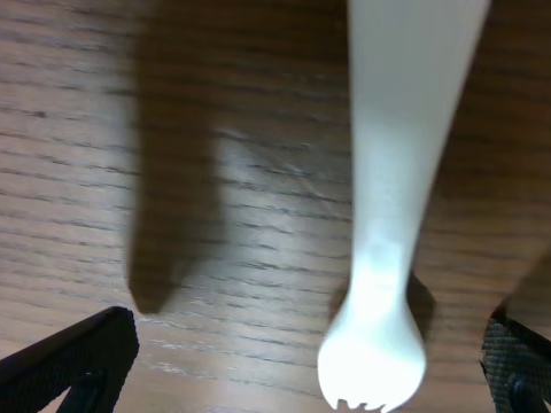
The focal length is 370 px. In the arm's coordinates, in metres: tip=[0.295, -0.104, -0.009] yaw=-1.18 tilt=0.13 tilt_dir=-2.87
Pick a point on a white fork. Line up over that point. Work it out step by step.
White fork: at (413, 34)
Spot straight below the gripper: (306, 322)
Gap right in the image ≈ 0.018 m
Gap up in the image ≈ 0.072 m
Image right, in the arm's axes = (cos(yaw), sin(yaw)) = (cos(-1.18), sin(-1.18)) = (0.381, -0.925)
Image up, in the arm's axes = (-sin(yaw), cos(yaw)) = (0.925, 0.381)
Move = gap right × image right + gap up × image up = 0.018 × (0.381, -0.925) + 0.072 × (0.925, 0.381) = (0.073, 0.011) m
Goal = tip + move = (0.295, -0.104) + (0.073, 0.011) = (0.368, -0.093) m
Length of the move = √(0.073² + 0.011²) = 0.074 m
Lined up to begin with (within 0.02 m)? 0.074 ≥ 0.02, so no
